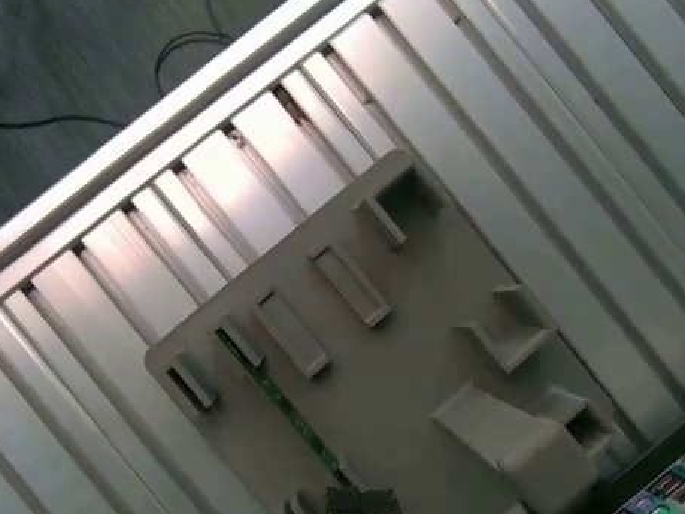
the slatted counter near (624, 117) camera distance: 389 mm
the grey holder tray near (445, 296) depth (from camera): 366 mm
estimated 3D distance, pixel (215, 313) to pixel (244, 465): 94 mm
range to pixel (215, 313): 356 mm
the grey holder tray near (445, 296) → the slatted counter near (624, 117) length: 165 mm
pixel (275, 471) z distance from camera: 352 mm
